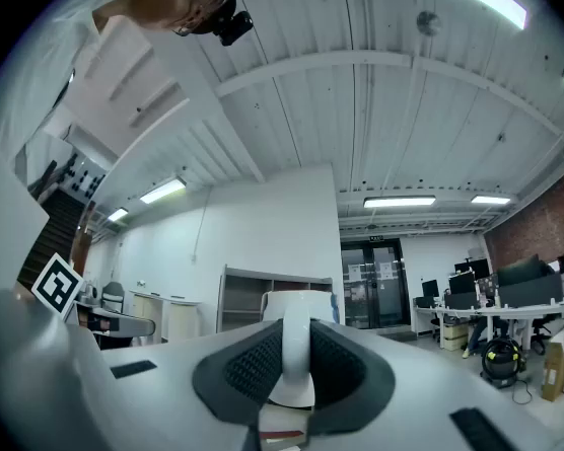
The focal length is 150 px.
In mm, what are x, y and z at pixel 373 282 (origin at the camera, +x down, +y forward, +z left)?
(1469, 3408, -2398)

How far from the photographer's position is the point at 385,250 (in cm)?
363.3

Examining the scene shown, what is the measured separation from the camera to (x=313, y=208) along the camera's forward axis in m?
1.75

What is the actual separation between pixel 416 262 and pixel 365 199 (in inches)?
115.29

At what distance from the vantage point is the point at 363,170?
81.09 inches

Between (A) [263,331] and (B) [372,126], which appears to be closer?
(A) [263,331]

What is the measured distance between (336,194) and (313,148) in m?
1.00

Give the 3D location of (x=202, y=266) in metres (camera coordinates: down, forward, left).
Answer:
(0.522, 1.915, 1.076)

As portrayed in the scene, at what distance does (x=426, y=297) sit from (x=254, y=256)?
350.2 cm

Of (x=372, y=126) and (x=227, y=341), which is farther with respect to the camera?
(x=372, y=126)

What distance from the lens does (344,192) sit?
2533 mm

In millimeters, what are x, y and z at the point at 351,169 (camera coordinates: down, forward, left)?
(-848, 2083, -1007)

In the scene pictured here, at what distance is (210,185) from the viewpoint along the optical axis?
2.59 m

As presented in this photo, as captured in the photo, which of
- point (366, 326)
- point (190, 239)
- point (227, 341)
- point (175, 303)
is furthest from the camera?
point (366, 326)

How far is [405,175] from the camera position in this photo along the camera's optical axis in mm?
1961

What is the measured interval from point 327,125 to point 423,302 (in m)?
3.83

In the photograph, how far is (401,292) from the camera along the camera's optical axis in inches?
118.81

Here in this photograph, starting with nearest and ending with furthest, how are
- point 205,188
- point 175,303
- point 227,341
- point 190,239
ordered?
point 227,341
point 175,303
point 190,239
point 205,188

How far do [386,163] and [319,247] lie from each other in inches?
64.34

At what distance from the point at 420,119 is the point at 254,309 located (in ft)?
8.28

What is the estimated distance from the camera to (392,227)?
3460mm

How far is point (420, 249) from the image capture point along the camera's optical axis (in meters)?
3.19
